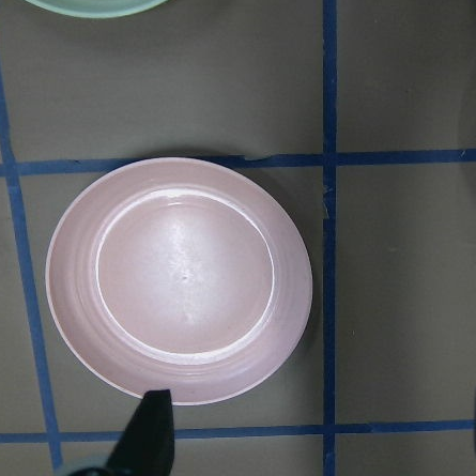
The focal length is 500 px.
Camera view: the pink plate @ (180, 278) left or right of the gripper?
That's left.

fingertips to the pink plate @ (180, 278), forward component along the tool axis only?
Something like 0.242 meters.

